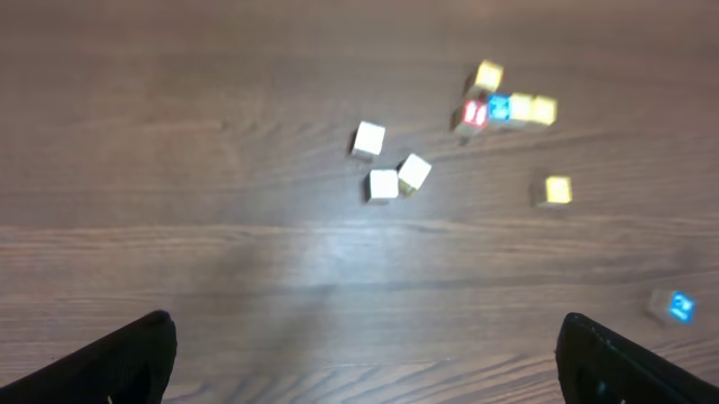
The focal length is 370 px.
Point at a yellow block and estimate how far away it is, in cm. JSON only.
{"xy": [557, 183], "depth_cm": 44.7}
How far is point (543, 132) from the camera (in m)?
0.49
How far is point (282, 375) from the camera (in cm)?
38.4
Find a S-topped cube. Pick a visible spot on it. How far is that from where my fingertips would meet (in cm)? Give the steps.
Where the fingertips would meet: at (357, 332), depth ≈ 9.5 cm
S-topped cube: at (416, 167), depth ≈ 41.9 cm
Ahead = object depth - fingertip depth = 41.9 - 9.5 = 32.4 cm
Right of the fingertips ≈ 6.4 cm
Down from the fingertips ≈ -7.4 cm
Straight-line distance = sqrt(ahead^2 + right^2 + down^2) = sqrt(32.4^2 + 6.4^2 + (-7.4)^2) = 33.8 cm
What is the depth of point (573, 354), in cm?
8.6
